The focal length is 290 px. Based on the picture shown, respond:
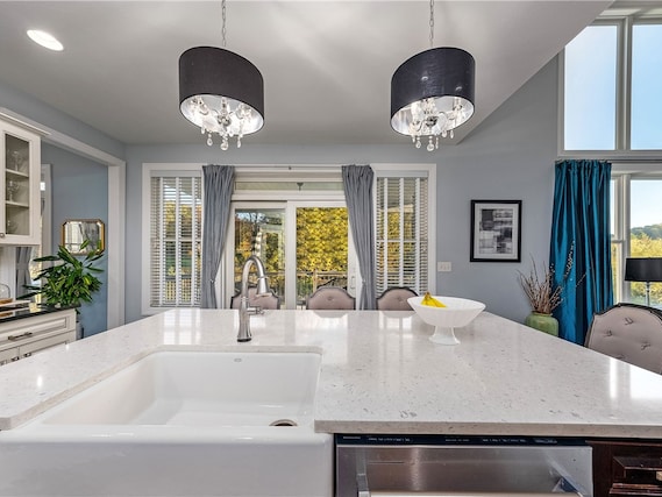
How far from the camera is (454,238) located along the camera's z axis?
3448mm

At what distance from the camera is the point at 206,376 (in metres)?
1.15

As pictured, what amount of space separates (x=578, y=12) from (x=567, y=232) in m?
2.57

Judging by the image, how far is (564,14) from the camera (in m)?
1.52

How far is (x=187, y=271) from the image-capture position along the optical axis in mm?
3581

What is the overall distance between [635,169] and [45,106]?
6.18 meters

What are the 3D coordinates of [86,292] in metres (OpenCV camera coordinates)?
(-2.59, 0.47, 3.10)

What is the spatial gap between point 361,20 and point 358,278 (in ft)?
8.30

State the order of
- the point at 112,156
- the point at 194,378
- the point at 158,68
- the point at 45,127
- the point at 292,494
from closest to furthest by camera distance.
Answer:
1. the point at 292,494
2. the point at 194,378
3. the point at 158,68
4. the point at 45,127
5. the point at 112,156

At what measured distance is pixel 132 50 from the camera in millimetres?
1861

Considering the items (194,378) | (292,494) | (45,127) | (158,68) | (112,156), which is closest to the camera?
(292,494)

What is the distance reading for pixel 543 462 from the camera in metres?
0.61

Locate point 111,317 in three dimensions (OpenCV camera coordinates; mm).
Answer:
(-2559, 800, 3407)

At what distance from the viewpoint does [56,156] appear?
11.4 feet

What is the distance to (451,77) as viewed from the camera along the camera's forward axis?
3.76 feet

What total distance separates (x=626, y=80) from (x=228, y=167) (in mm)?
4902

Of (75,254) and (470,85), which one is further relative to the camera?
(75,254)

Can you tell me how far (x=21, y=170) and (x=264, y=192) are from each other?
2.06 meters

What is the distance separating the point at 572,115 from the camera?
3.49m

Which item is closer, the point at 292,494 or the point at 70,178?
the point at 292,494

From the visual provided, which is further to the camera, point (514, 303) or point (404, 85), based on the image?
point (514, 303)

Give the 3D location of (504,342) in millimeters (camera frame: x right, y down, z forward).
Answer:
(713, 387, 1180)

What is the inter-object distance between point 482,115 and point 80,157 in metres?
4.52
